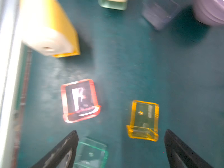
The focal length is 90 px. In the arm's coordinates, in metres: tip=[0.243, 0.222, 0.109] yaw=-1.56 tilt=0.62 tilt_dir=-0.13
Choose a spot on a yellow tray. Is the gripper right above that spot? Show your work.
Yellow tray: at (143, 120)
Where the gripper would land: (114, 116)
Gap right in the picture ≈ 0.061 m
Gap up in the picture ≈ -0.008 m
Picture right, in the arm's axes = (cos(yaw), sin(yaw)) = (cos(-1.56), sin(-1.56)) = (0.011, -1.000)
Picture up, in the arm's axes = (-sin(yaw), cos(yaw)) = (1.000, 0.011)
Move = gap right × picture right + gap up × picture up = 0.061 × (0.011, -1.000) + (-0.008) × (1.000, 0.011) = (-0.007, -0.061) m
New position = tip + move = (0.243, 0.222) + (-0.007, -0.061) = (0.236, 0.161) m
Length of the move = √((-0.007)² + (-0.061)²) = 0.061 m
Lined up (within 0.02 m)? 0.061 ≥ 0.02, so no
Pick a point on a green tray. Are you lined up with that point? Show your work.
Green tray: at (91, 152)
Where the gripper would land: (114, 116)
Gap right in the picture ≈ -0.044 m
Gap up in the picture ≈ -0.062 m
Picture right, in the arm's axes = (cos(yaw), sin(yaw)) = (cos(-1.56), sin(-1.56)) = (0.011, -1.000)
Picture up, in the arm's axes = (-sin(yaw), cos(yaw)) = (1.000, 0.011)
Move = gap right × picture right + gap up × picture up = -0.044 × (0.011, -1.000) + (-0.062) × (1.000, 0.011) = (-0.062, 0.043) m
New position = tip + move = (0.243, 0.222) + (-0.062, 0.043) = (0.181, 0.265) m
Length of the move = √((-0.062)² + 0.043²) = 0.075 m
Lined up (within 0.02 m)? 0.075 ≥ 0.02, so no
